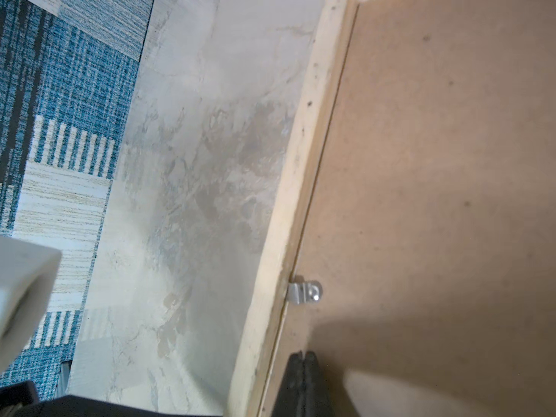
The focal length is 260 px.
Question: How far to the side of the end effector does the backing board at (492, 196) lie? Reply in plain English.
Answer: Close to 53 mm to the right.

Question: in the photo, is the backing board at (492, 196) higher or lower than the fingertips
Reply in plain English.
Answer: The backing board at (492, 196) is higher in the photo.

